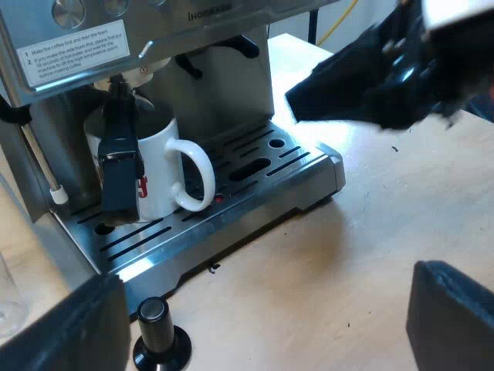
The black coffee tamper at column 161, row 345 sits 15.1 inches from the camera.
